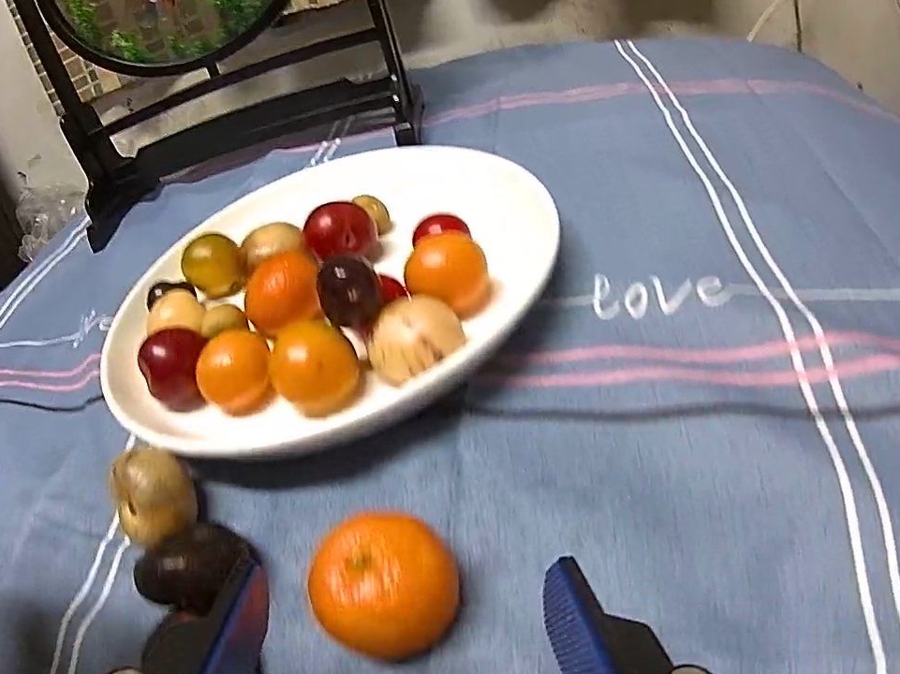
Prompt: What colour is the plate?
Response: The plate is white.

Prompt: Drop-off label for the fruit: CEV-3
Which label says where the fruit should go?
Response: The fruit should go to CEV-3.

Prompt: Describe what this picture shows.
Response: A gripper reaches over a table with a patterned cloth, where a dish of assorted round fruits sits with a few more fruits lying in front of it and a dark stand behind it.

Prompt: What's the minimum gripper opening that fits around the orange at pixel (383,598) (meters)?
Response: 0.04

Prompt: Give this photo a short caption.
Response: Gripper near assorted fruit

